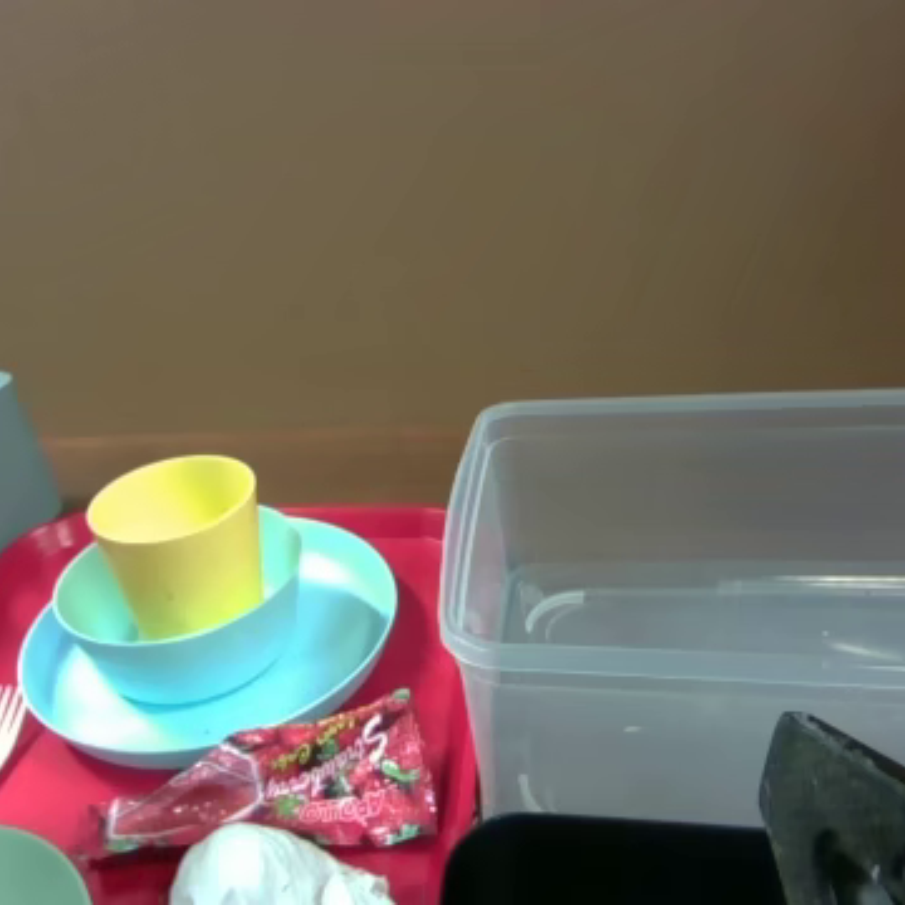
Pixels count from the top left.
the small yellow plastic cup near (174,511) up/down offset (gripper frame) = down by 110 millimetres
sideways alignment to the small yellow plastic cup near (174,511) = left by 93 millimetres
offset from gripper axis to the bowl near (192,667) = left by 78 millimetres; down by 156 millimetres
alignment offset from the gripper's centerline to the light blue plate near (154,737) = left by 94 millimetres; down by 184 millimetres
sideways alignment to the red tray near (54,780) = left by 135 millimetres
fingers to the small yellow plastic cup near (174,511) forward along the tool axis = 257 millimetres
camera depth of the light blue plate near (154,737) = 347 millimetres
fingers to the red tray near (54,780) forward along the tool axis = 180 millimetres
